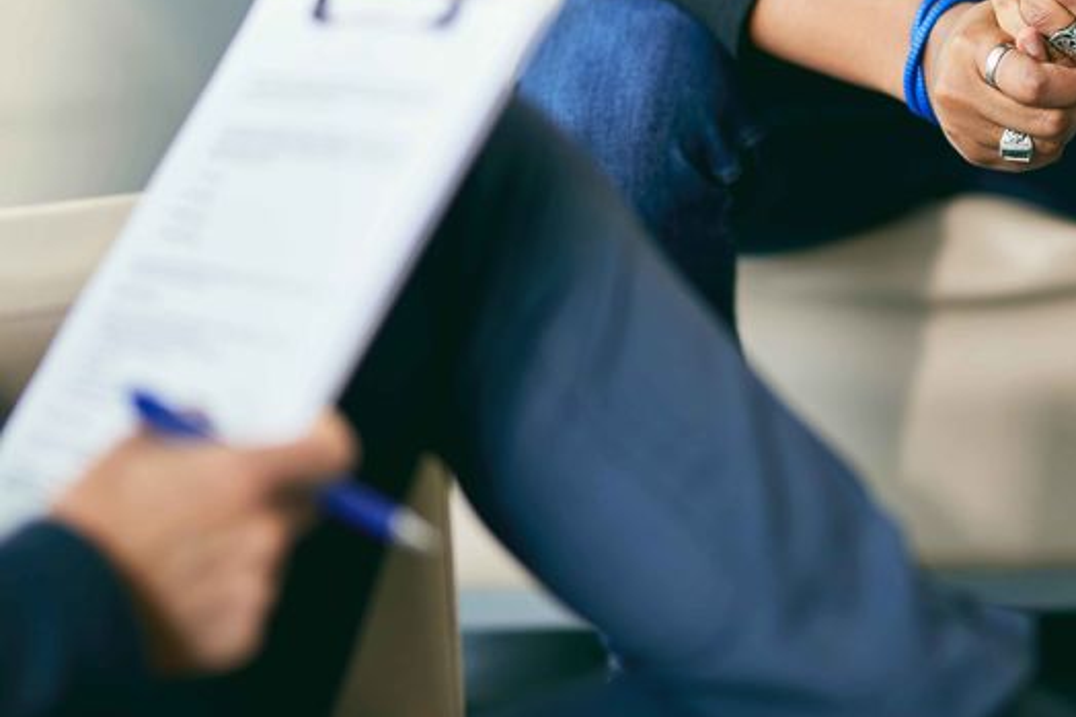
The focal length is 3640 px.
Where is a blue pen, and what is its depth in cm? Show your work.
Position in the image: (329, 498)
Opposite edges: (132, 395), (436, 543)
Apparent size = sqrt((436 - 132)**2 + (543 - 395)**2) = 338 px
True size ~ 13.1 cm
Distance from the camera = focal length * true size / apparent size = 3640 * 13.1 / 338 = 141.1 cm
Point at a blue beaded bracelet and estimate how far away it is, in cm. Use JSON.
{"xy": [920, 44], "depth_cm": 192.5}
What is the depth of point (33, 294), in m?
1.660
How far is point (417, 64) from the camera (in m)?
1.493
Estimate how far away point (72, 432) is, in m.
1.448
